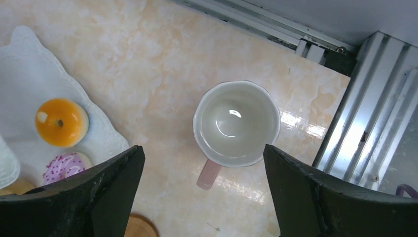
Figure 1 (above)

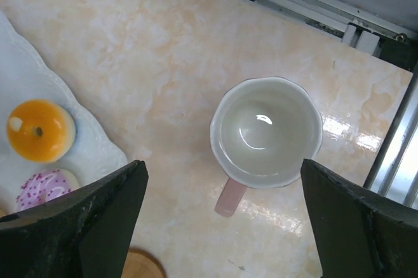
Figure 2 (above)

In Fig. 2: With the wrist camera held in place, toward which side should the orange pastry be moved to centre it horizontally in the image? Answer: right
